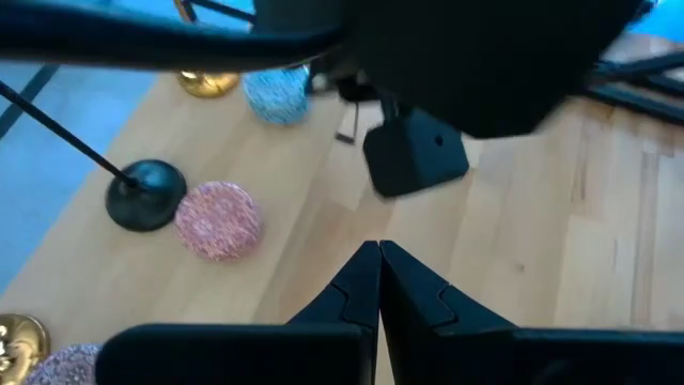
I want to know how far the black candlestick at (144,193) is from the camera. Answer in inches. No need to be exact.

12 in.

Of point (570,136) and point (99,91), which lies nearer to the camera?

Point (570,136).

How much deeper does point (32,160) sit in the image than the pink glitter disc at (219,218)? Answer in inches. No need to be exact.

43 in.

